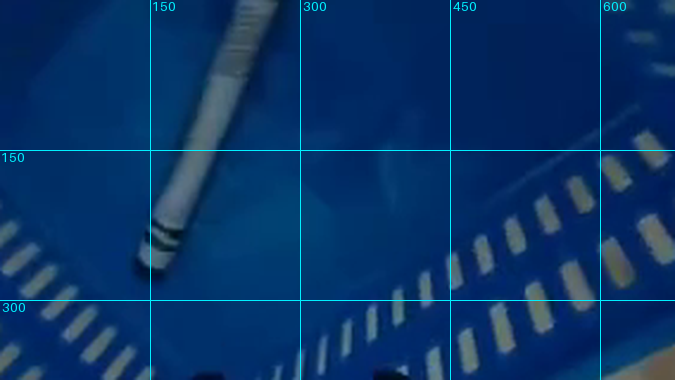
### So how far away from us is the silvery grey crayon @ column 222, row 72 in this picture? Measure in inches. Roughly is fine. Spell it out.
six inches

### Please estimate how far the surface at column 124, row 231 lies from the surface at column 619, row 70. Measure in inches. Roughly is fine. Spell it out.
four inches

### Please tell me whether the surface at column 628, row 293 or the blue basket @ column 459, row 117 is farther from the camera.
the blue basket @ column 459, row 117

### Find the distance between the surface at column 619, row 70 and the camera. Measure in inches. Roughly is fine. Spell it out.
six inches

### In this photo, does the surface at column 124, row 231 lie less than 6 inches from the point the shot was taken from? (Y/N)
N

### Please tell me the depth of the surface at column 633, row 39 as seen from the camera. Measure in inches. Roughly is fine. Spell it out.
six inches

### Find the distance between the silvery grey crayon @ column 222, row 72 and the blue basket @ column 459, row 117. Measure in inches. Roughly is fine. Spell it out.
two inches

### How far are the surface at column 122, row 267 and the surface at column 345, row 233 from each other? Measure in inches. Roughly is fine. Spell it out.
two inches

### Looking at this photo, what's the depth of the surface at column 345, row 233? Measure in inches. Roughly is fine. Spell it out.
seven inches

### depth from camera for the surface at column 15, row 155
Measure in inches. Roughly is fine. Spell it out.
seven inches

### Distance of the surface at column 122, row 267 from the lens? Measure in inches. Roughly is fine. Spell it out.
seven inches

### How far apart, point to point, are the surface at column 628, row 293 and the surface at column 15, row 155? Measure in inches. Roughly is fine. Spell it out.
five inches

